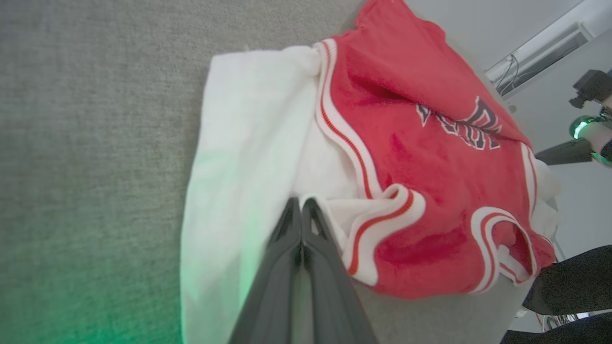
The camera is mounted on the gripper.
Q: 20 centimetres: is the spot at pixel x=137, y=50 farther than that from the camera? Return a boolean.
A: False
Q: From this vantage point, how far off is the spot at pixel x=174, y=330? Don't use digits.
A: Eight centimetres.
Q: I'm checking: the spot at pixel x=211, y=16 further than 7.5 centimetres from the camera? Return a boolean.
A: True
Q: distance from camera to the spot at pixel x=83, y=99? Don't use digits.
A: Nine centimetres.
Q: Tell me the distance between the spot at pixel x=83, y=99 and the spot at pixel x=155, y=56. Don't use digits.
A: Four centimetres.
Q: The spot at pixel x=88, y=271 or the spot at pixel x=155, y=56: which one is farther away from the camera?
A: The spot at pixel x=155, y=56.
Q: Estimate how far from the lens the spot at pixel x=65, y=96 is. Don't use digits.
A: Nine centimetres.
